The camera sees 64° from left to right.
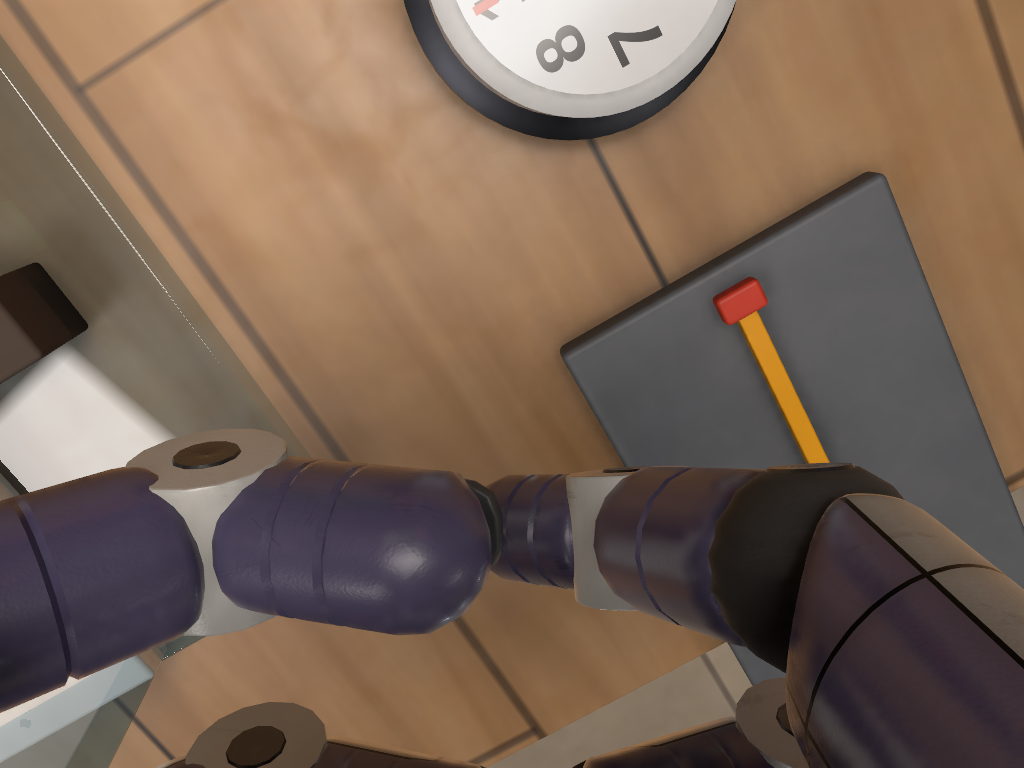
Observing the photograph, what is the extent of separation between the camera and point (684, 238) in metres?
0.323

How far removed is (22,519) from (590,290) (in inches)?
9.49

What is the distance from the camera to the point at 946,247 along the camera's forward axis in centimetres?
33.3

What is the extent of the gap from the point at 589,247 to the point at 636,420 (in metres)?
0.072

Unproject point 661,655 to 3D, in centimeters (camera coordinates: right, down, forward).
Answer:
(7.0, 12.8, 38.6)

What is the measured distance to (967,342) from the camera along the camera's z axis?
0.348m

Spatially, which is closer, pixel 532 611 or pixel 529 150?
pixel 529 150

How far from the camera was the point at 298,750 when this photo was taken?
152 millimetres

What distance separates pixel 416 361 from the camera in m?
0.330

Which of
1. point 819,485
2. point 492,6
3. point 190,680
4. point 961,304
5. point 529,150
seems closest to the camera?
point 819,485

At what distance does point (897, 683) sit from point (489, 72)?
221 mm

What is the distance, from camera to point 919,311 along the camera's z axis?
0.326 meters

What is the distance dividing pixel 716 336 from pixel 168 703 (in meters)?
0.291

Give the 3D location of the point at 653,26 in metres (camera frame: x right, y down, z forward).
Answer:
(0.043, -0.110, 0.252)

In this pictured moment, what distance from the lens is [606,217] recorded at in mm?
318

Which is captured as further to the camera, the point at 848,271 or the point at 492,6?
the point at 848,271

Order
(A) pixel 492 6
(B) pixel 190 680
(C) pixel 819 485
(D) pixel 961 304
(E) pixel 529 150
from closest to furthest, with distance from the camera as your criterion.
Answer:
(C) pixel 819 485, (A) pixel 492 6, (E) pixel 529 150, (D) pixel 961 304, (B) pixel 190 680

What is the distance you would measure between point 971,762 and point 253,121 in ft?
0.957

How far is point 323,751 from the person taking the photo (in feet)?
0.500

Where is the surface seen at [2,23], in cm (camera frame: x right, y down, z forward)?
(-17.3, -12.3, 27.9)

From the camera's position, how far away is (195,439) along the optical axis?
0.142m

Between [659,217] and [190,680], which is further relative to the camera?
[190,680]

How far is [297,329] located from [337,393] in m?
0.030
